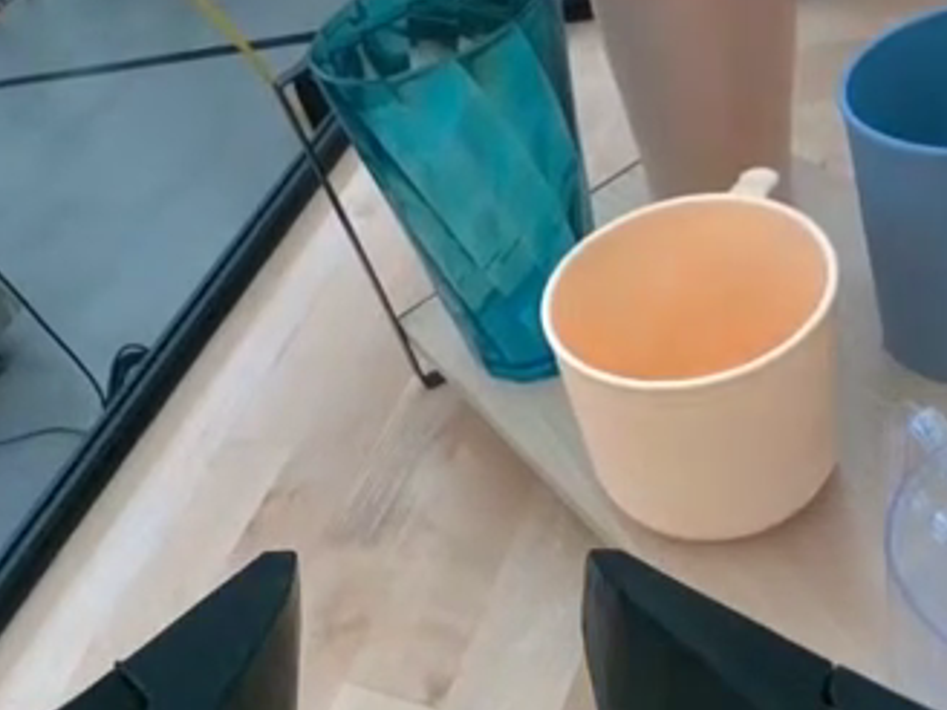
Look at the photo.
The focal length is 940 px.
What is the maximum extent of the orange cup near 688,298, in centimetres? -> ~11.1 centimetres
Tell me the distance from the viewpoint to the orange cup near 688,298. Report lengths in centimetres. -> ~31.9 centimetres
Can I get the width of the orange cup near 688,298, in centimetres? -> ~7.5 centimetres
